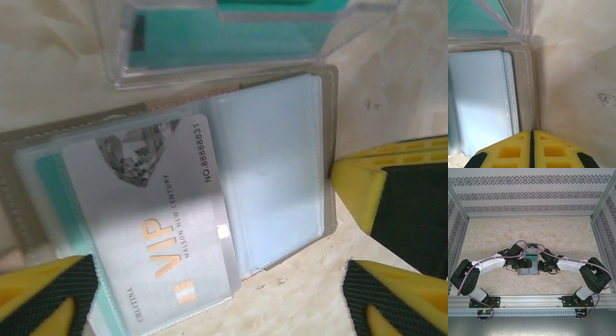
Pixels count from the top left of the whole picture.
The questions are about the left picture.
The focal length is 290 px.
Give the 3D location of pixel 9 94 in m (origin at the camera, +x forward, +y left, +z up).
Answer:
(0.094, 0.073, 0.025)

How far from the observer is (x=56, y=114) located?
0.335 ft

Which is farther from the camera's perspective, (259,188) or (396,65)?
(396,65)

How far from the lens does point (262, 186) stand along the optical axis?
0.142m

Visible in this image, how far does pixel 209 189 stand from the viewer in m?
0.127

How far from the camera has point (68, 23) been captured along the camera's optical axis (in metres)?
0.098

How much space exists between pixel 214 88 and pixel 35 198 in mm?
85

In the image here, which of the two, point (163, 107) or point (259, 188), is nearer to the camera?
point (163, 107)

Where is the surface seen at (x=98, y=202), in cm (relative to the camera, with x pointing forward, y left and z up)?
(10.6, 4.7, -1.3)

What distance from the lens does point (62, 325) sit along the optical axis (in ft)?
0.255

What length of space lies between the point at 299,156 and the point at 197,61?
0.237 feet

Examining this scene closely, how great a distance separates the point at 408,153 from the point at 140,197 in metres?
0.130

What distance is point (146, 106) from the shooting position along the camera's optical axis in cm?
11.7

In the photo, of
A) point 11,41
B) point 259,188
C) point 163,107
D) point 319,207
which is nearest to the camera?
point 11,41

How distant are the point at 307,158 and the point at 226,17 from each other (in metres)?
0.088

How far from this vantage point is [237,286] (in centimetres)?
14.8

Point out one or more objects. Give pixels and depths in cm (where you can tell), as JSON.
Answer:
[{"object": "card holder", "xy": [282, 158], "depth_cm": 14.5}, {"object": "grey credit card", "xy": [154, 224], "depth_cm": 11.8}, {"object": "teal card", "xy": [61, 191], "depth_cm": 10.1}, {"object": "clear plastic box", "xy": [231, 35]}]

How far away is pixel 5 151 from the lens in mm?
97
